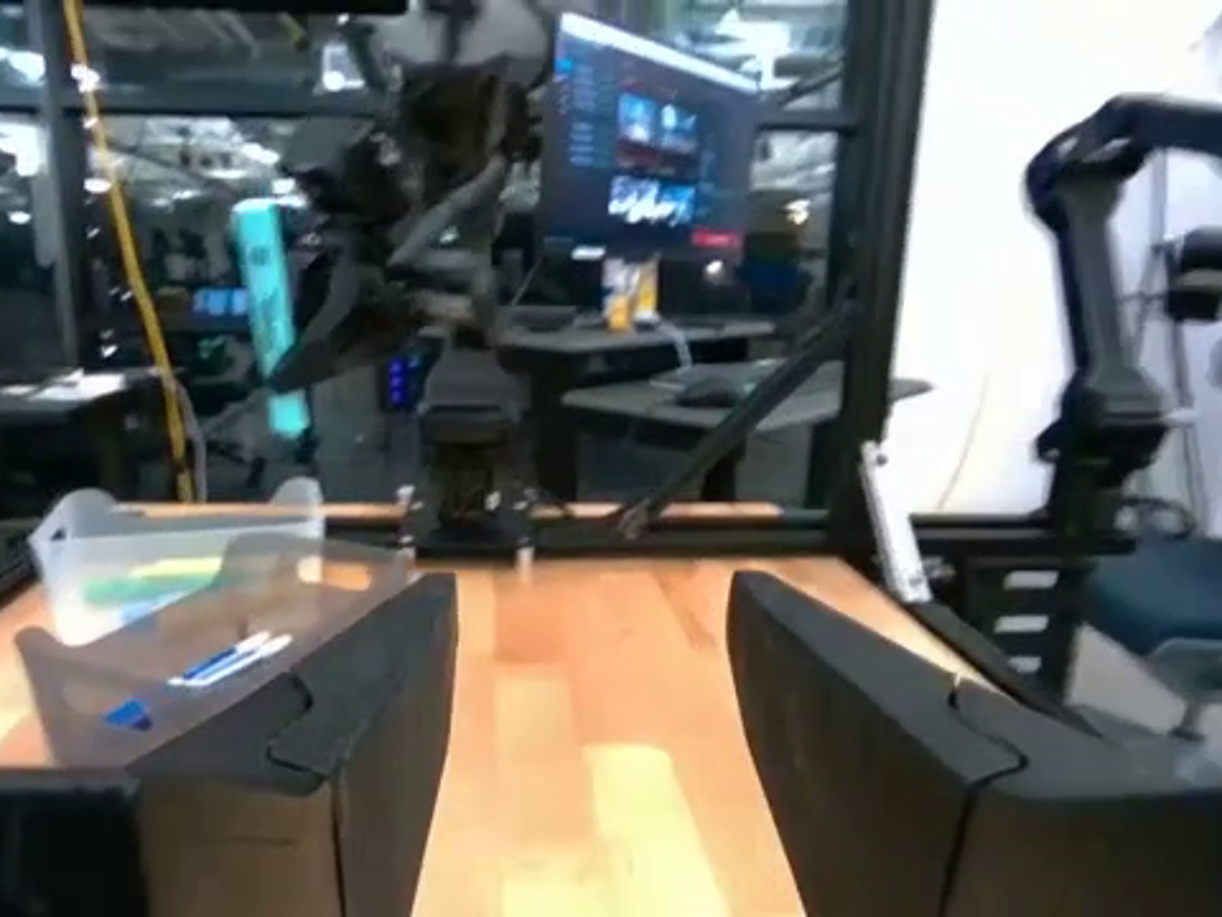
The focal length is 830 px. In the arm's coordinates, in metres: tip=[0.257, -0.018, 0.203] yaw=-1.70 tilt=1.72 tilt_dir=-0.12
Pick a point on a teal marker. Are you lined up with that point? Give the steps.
Teal marker: pixel (260, 253)
Going straight down, the gripper lands: below the picture
Gap right in the picture ≈ -0.149 m
Gap up in the picture ≈ 0.337 m
Picture right, in the arm's axes = (cos(yaw), sin(yaw)) = (cos(-1.70), sin(-1.70)) = (-0.129, -0.992)
Picture up, in the arm's axes = (-sin(yaw), cos(yaw)) = (0.992, -0.129)
Move = gap right * picture right + gap up * picture up = -0.149 * (-0.129, -0.992) + 0.337 * (0.992, -0.129) = (0.354, 0.104) m
New position = tip + move = (0.257, -0.018) + (0.354, 0.104) = (0.611, 0.086) m
Length of the move = sqrt(0.354^2 + 0.104^2) = 0.369 m
Lined up (within 0.02 m)? 0.369 >= 0.02, so no
